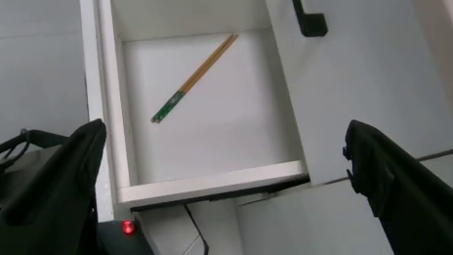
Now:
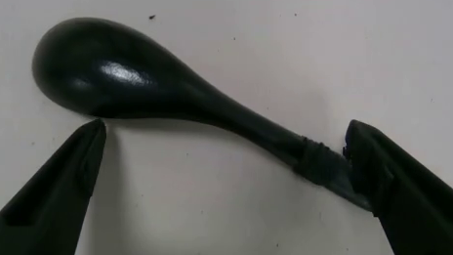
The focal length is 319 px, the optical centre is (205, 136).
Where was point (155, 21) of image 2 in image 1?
out of view
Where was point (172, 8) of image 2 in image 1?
out of view
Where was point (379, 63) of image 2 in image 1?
out of view
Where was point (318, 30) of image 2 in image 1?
out of view
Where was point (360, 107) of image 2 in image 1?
out of view
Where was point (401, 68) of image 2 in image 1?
out of view
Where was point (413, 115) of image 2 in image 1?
out of view
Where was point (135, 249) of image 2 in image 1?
out of view
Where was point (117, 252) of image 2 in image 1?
out of view
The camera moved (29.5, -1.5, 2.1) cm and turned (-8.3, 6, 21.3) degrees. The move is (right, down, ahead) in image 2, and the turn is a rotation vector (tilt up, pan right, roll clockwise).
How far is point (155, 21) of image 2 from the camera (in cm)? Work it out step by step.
Match in image 1: out of view, so can't triangulate
Estimated depth ~ 16.4 cm
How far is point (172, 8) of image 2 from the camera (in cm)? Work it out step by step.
Match in image 1: out of view, so can't triangulate
Estimated depth ~ 16.7 cm
